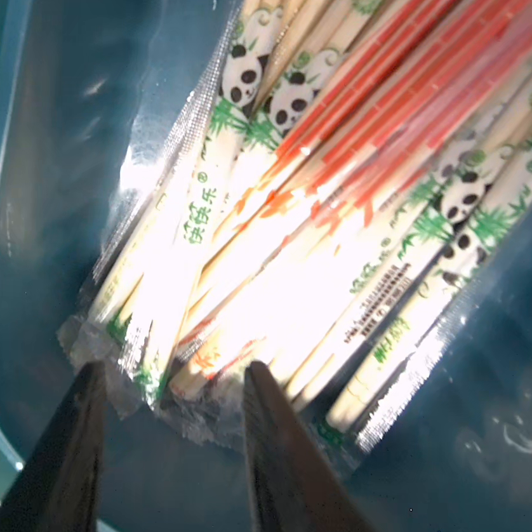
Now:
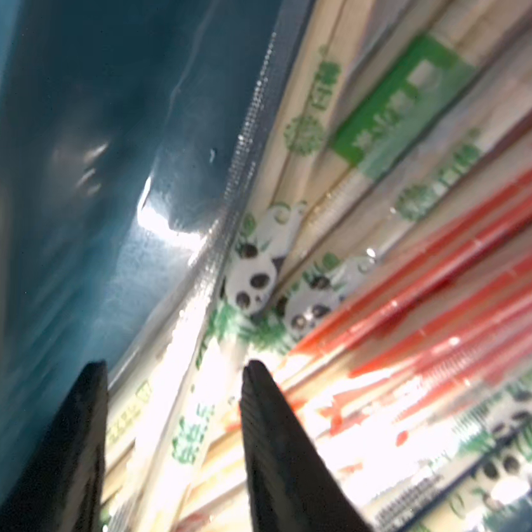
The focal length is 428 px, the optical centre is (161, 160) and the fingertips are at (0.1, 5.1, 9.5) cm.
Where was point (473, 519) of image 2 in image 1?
[436, 299]
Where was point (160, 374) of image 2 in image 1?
[174, 180]
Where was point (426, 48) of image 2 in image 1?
out of view
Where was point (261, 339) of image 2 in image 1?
[253, 136]
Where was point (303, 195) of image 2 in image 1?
[279, 1]
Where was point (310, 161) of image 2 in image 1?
out of view
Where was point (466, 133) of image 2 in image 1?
out of view
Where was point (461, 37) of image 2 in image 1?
out of view
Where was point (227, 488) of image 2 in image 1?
[229, 291]
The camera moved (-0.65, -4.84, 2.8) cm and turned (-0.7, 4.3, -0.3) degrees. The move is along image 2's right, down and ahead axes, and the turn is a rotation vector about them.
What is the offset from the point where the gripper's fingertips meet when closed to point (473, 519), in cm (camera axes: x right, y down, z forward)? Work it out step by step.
In image 1: (436, 299)
Lens distortion: small
Without the rotation = (436, 299) rotated by (0.7, -4.3, 0.3) degrees = (391, 289)
Shift in y = 289 - 519 = -230 px
Pixels from centre = 289 - 160 = 129 px
Depth = (focal length · move down - pixels from centre · move ahead) / shift = (428 · (-4.84) - 129 · 2.8) / (-230) = (-2071.52 - 361.2) / (-230) = -2432.72 / (-230) = 10.6 cm
Right of the camera ≈ 7.7 cm
Down from the camera ≈ 8.3 cm
From the fingertips = (right, down, depth) - fingertips = (7.7, 8.3, 10.6) - (0.1, 5.1, 9.5) = (7.6, 3.2, 1.1) cm
Would the fingertips close on that exact spot? no
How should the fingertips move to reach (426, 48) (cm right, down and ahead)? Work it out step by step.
In image 1: out of view, so can't triangulate
Depth by eye ≈ 8.1 cm
Right of the camera = (x - centre x) · depth / focal length = (426 - 161) · 8.1 / 428 = 5.0 cm
Down from the camera = (y - centre y) · depth / focal length = (48 - 160) · 8.1 / 428 = -2.1 cm
From the fingertips = (right, down, depth) - fingertips = (5.0, -2.1, 8.1) - (0.1, 5.1, 9.5) = (4.9, -7.2, -1.4) cm
Would the fingertips close on that exact spot? no
